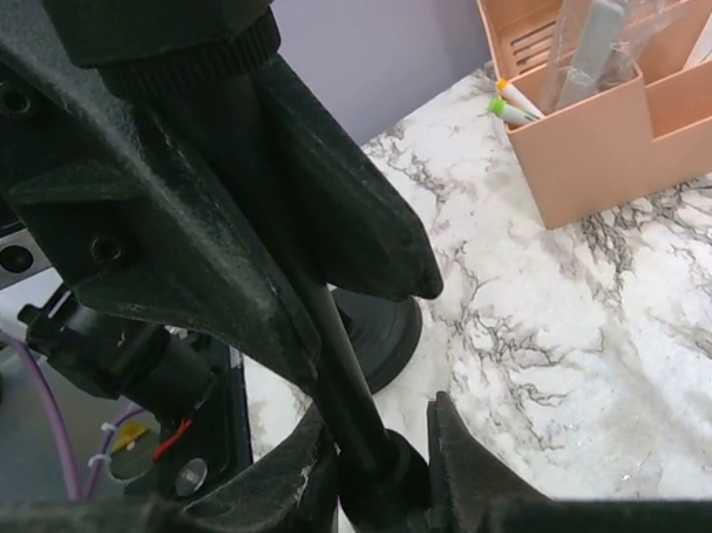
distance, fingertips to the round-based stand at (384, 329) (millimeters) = 246
